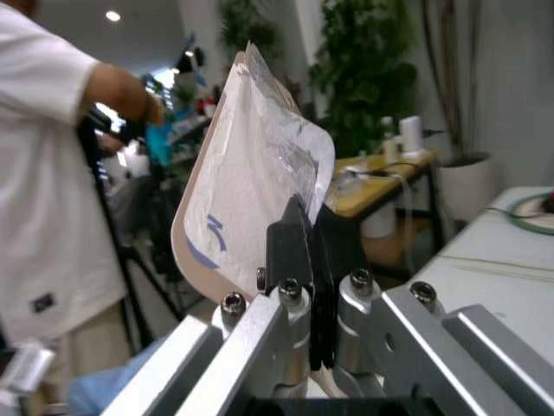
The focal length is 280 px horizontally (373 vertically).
### Looking at this photo, what's the depth of the point at x=504, y=285? A rough figure will do. Write numbers in words.
forty-nine centimetres

### How much more remote from the camera is the point at x=506, y=291 than the point at x=194, y=225? A rough figure will do. Write numbers in words.
twenty-nine centimetres

### What is the distance between the point at x=194, y=225 and the point at x=504, y=285, measured point to point? A rough figure will do. Write numbers in words.
fifty-six centimetres

### How far is the point at x=492, y=301 from where the picture was taken? A rough figure will do. Write numbers in words.
forty-seven centimetres

### how far away is the point at x=492, y=301 from the point at x=506, y=291
A rough figure will do. Write numbers in words.
three centimetres

